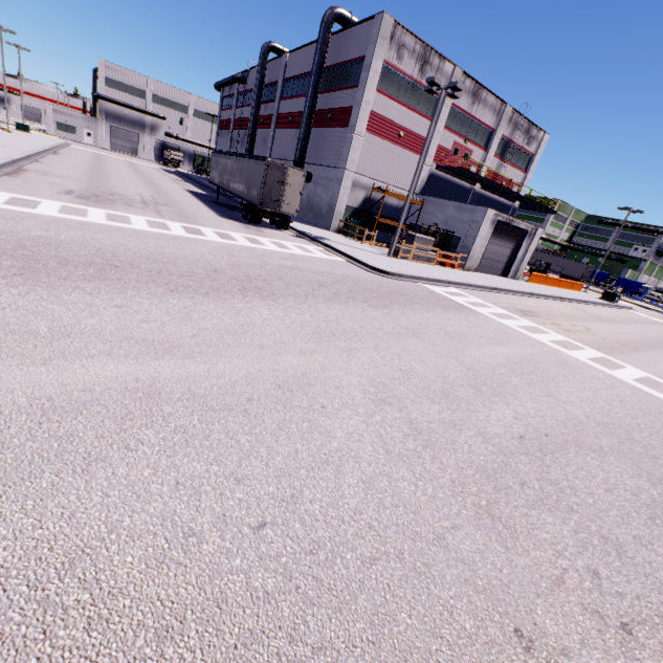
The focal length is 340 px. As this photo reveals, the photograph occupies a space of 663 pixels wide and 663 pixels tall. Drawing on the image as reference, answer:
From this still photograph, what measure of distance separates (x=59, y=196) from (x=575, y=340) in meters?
22.9

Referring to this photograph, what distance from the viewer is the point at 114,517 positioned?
2.82 m

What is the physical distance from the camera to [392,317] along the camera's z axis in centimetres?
1041

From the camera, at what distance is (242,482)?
347cm

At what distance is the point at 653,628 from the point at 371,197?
29618 millimetres

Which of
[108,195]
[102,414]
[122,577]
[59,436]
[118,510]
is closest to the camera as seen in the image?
[122,577]

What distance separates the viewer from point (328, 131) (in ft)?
94.1

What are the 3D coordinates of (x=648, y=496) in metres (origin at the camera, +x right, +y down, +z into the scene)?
(4.85, 2.53, 5.11)

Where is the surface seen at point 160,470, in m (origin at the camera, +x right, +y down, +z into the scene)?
(-1.70, 1.39, 3.35)

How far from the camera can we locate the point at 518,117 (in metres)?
33.8

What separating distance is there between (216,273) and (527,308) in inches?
686

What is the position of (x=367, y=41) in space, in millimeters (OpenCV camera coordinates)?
(2630, -21283, 24560)

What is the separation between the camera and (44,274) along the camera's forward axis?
6801 millimetres

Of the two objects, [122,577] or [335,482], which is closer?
[122,577]

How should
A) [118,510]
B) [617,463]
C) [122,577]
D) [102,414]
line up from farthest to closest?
[617,463] > [102,414] > [118,510] > [122,577]

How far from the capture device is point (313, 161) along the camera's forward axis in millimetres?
30624

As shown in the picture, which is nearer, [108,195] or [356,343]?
[356,343]

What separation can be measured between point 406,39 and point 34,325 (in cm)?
3067

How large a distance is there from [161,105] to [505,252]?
251 ft

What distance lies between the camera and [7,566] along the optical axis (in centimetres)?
235

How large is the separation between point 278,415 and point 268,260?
9.76m

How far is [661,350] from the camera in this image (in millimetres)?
17930

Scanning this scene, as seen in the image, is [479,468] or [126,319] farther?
[126,319]
